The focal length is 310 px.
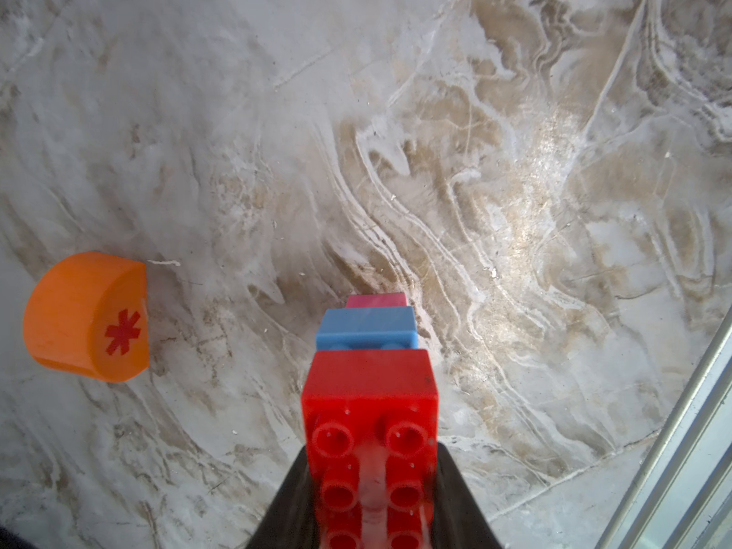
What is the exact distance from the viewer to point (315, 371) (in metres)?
0.077

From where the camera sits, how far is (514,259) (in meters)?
0.160

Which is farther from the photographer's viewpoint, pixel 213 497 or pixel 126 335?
pixel 213 497

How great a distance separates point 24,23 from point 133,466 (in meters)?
0.245

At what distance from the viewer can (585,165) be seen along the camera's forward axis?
0.479 ft

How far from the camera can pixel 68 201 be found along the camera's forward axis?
170 millimetres

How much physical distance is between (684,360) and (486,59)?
0.189 meters

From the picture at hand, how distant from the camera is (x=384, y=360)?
0.263 feet

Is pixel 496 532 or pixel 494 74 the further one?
pixel 496 532

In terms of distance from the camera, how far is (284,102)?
149 mm

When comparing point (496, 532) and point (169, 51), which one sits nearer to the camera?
point (169, 51)

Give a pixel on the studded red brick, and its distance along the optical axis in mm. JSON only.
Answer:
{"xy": [369, 409], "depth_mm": 69}

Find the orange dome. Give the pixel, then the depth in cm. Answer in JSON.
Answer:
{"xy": [83, 318], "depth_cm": 14.9}

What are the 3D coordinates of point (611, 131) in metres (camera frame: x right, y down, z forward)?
(0.114, -0.062, 0.141)

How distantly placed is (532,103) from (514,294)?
0.287 ft

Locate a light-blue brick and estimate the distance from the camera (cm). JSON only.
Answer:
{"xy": [366, 327], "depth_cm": 9.8}

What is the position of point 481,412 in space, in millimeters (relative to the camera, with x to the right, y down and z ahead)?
(72, 81, 187)

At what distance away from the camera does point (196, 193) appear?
0.537 ft

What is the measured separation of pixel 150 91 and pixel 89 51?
2.9 centimetres

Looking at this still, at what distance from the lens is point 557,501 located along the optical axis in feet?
0.664
